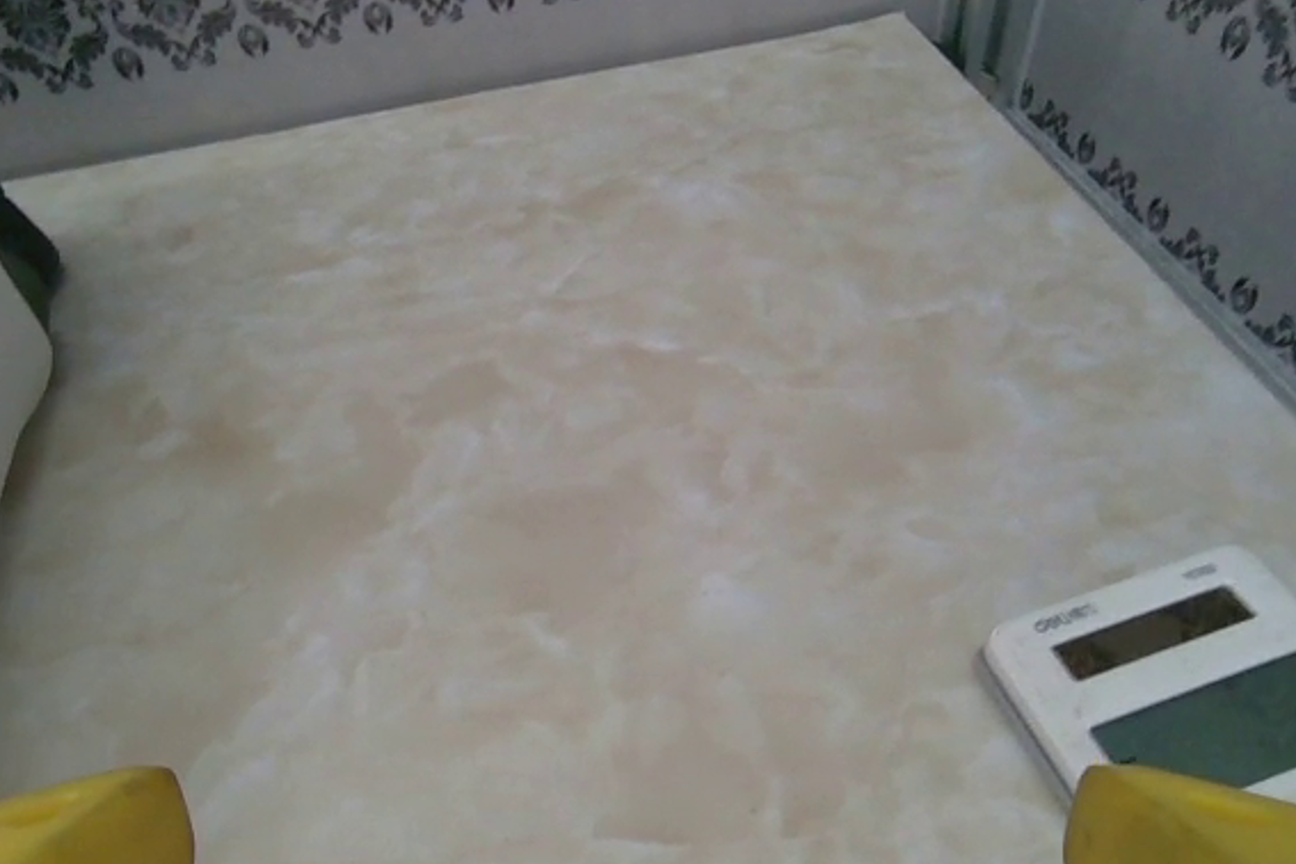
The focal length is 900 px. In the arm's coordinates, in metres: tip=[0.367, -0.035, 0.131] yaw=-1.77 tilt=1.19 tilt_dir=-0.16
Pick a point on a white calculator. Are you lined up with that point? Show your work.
White calculator: at (1196, 682)
Where the gripper would land if lowered vertically: below the picture
Offset right in the picture ≈ 0.123 m
Offset up in the picture ≈ 0.068 m
Picture right, in the arm's axes = (cos(yaw), sin(yaw)) = (cos(-1.77), sin(-1.77)) = (-0.198, -0.980)
Picture up, in the arm's axes = (-sin(yaw), cos(yaw)) = (0.980, -0.198)
Move = offset right · picture right + offset up · picture up = 0.123 · (-0.198, -0.980) + 0.068 · (0.980, -0.198) = (0.042, -0.134) m
New position = tip + move = (0.367, -0.035) + (0.042, -0.134) = (0.409, -0.169) m
Distance to move = √(0.042² + (-0.134)²) = 0.140 m
Lined up (within 0.02 m)? 0.140 ≥ 0.02, so no
